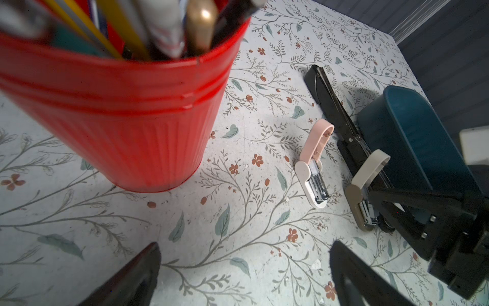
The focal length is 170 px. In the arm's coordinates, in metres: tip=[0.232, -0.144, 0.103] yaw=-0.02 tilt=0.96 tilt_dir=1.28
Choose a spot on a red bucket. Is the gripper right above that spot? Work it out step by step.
Red bucket: at (133, 114)
Going straight down, the gripper lands at: (209, 247)
Gap right in the picture ≈ -0.056 m
Gap up in the picture ≈ 0.041 m
Picture right, in the arm's axes = (cos(yaw), sin(yaw)) = (cos(-0.02), sin(-0.02)) = (1.000, -0.020)
Picture up, in the arm's axes = (-sin(yaw), cos(yaw)) = (0.020, 1.000)
Move = gap right * picture right + gap up * picture up = -0.056 * (1.000, -0.020) + 0.041 * (0.020, 1.000) = (-0.055, 0.042) m
Target = tip + move = (0.232, -0.144) + (-0.055, 0.042) = (0.177, -0.102) m
Length of the move = sqrt((-0.055)^2 + 0.042^2) = 0.069 m
Lined up (within 0.02 m)? 0.069 >= 0.02, so no
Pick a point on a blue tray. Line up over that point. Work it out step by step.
Blue tray: at (384, 118)
Going straight down, the gripper lands at: (209, 247)
Gap right in the picture ≈ 0.271 m
Gap up in the picture ≈ 0.177 m
Picture right, in the arm's axes = (cos(yaw), sin(yaw)) = (cos(-0.02), sin(-0.02)) = (1.000, -0.020)
Picture up, in the arm's axes = (-sin(yaw), cos(yaw)) = (0.020, 1.000)
Move = gap right * picture right + gap up * picture up = 0.271 * (1.000, -0.020) + 0.177 * (0.020, 1.000) = (0.275, 0.172) m
Target = tip + move = (0.232, -0.144) + (0.275, 0.172) = (0.507, 0.028) m
Length of the move = sqrt(0.275^2 + 0.172^2) = 0.324 m
Lined up to begin with (within 0.02 m)? 0.324 >= 0.02, so no
